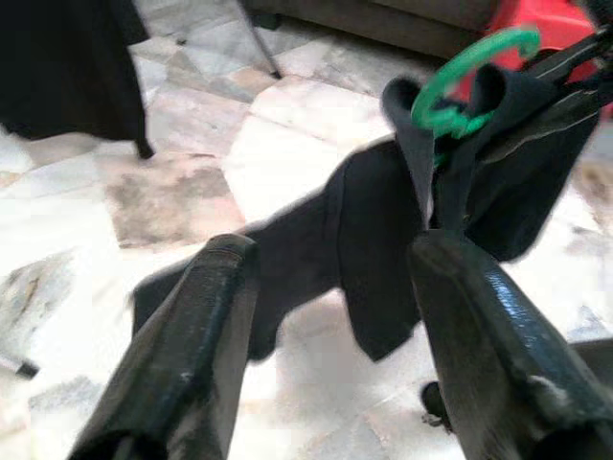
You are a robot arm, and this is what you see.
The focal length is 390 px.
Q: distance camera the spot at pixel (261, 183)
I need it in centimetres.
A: 106.6 centimetres.
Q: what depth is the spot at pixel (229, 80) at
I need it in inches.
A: 50.8 inches.
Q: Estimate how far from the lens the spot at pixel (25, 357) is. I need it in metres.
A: 0.802 metres.
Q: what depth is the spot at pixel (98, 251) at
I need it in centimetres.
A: 93.8 centimetres.
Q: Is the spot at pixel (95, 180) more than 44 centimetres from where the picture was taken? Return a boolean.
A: True
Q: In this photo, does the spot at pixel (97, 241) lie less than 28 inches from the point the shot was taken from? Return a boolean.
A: False
